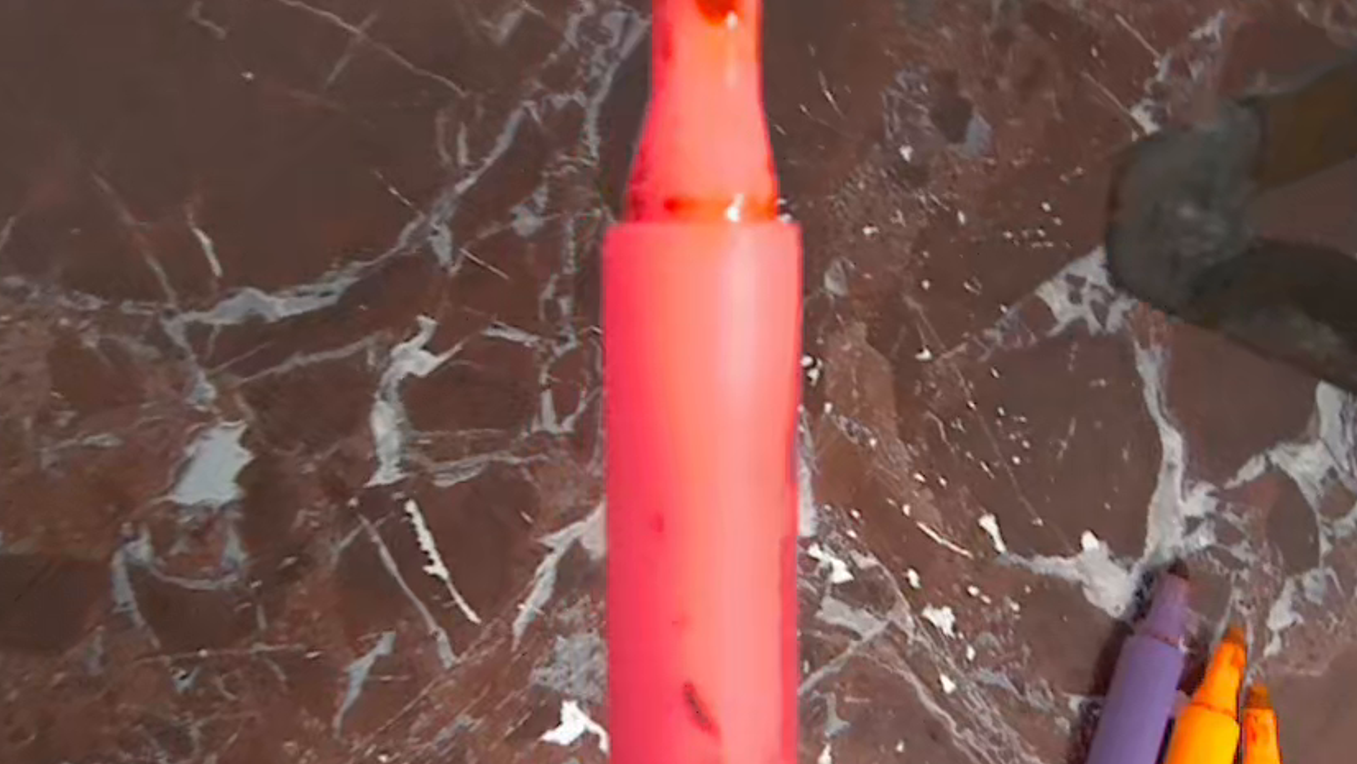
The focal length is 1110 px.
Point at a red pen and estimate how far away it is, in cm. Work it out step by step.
Pixel: (702, 258)
Edges: (607, 591), (794, 591)
Span in the image = 794 − 607 = 187 px
Actual span ≈ 1.4 cm
Distance from the camera = focal length × actual span / span in the image = 1110 × 1.4 / 187 = 8.3 cm
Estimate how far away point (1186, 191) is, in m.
0.120
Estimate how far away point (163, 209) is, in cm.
27.6
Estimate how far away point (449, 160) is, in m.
0.300
